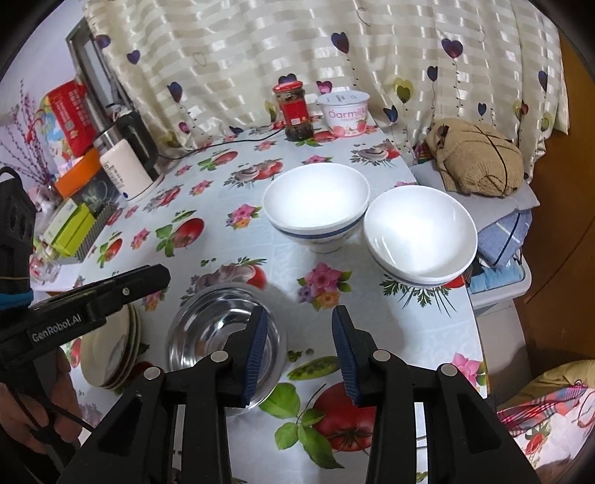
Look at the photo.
Query: Who's farther from the camera here, pixel <479, 295> or pixel <331, 349>?
Result: pixel <479, 295>
Query: What's the depth to pixel <422, 117>, in cm?
Result: Close to 48.3 centimeters.
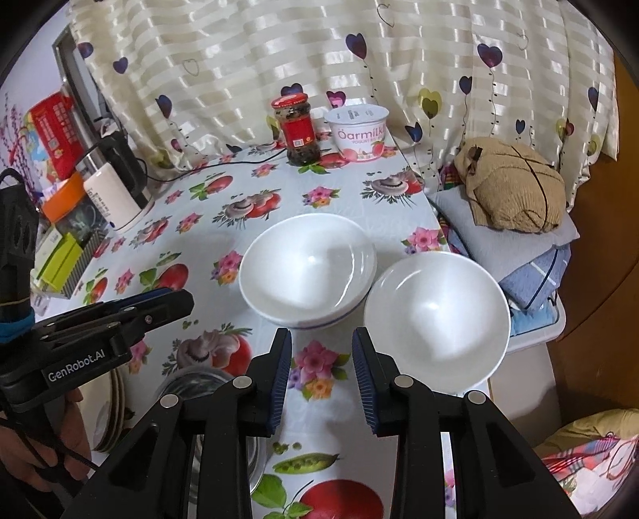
Query: Who's farther from the camera here, pixel <257, 368> or pixel <118, 243>?
Result: pixel <118, 243>
Query: What's the depth to pixel <341, 86>, in cm?
Result: Close to 42.4 centimeters.
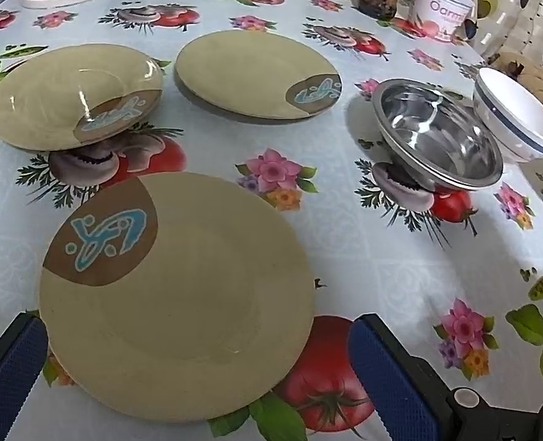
Query: Who's farther from the camera here, pixel <346, 310> or pixel <94, 298>?
Result: pixel <346, 310>
Query: What's the depth to pixel <401, 380>, in cm?
Result: Close to 8.5 centimeters.
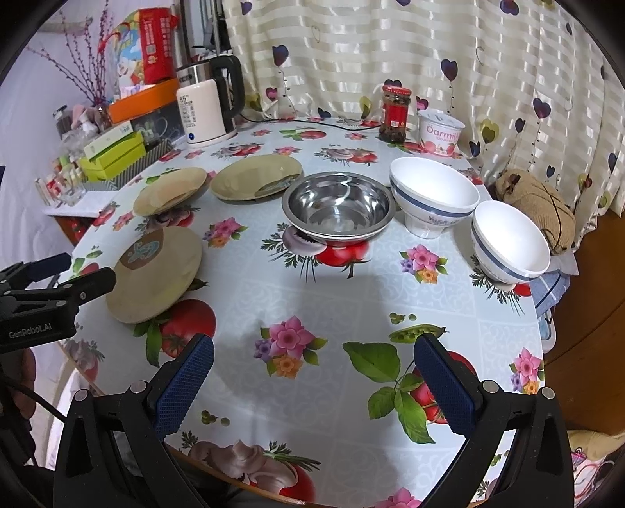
Query: Who's farther from the camera here, pixel <448, 84> or pixel <352, 329>?
Result: pixel <448, 84>
Query: What's the depth to pixel <366, 356>, in cm?
Result: Close to 18.7 centimeters.
